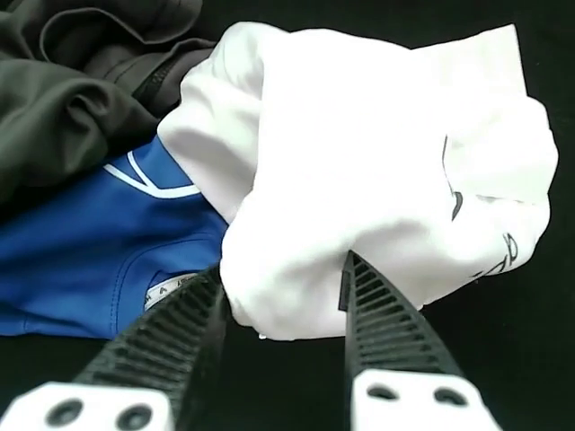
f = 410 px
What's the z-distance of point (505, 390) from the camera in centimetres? Its depth is about 25 cm.
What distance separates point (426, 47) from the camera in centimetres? That's 27 cm.
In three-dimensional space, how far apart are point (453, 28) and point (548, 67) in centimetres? 6 cm
